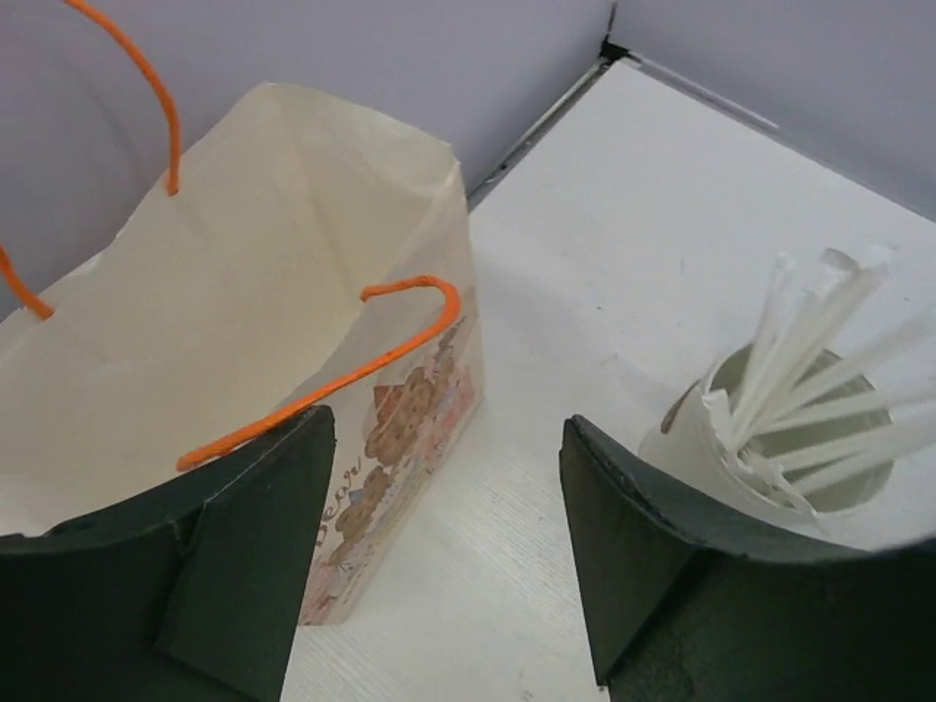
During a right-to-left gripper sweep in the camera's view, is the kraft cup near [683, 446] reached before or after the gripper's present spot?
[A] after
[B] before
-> B
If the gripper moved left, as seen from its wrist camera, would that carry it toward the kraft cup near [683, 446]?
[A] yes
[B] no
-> B
